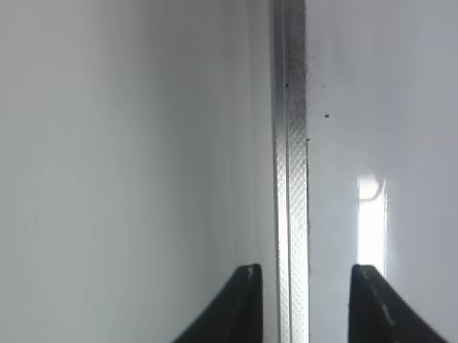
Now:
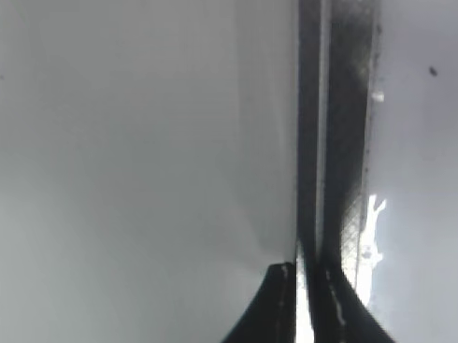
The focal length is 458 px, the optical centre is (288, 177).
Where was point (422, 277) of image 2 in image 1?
[353, 57]
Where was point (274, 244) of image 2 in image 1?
[271, 37]
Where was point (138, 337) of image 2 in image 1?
[193, 108]
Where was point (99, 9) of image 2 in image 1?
out of view
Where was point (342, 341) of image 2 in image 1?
on the gripper
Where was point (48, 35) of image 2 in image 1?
out of view
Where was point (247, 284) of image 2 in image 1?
[256, 65]
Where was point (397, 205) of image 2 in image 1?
[336, 9]
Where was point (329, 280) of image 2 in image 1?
on the gripper
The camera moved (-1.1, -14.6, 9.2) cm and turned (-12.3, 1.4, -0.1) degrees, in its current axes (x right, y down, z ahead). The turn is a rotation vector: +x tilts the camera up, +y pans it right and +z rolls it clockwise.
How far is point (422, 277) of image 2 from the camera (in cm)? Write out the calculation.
In image 1: (353, 57)
Lens distortion: small
Without the rotation = (353, 57) rotated by (12.3, -1.4, 0.1) degrees = (347, -55)
Shift in y = -55 - 277 = -332 px
Pixels from centre = -55 - 177 = -232 px
Depth = (focal length * move down - pixels from centre * move ahead) / shift = (458 * (-14.6) - (-232) * 9.2) / (-332) = (-6686.8 - (-2134.4)) / (-332) = -4552.4 / (-332) = 13.7 cm
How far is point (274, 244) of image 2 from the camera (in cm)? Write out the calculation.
In image 1: (271, 37)
Lens distortion: small
Without the rotation = (271, 37) rotated by (12.3, -1.4, 0.1) degrees = (258, -80)
Shift in y = -80 - 244 = -324 px
Pixels from centre = -80 - 177 = -257 px
Depth = (focal length * move down - pixels from centre * move ahead) / shift = (458 * (-14.6) - (-257) * 9.2) / (-324) = (-6686.8 - (-2364.4)) / (-324) = -4322.4 / (-324) = 13.3 cm
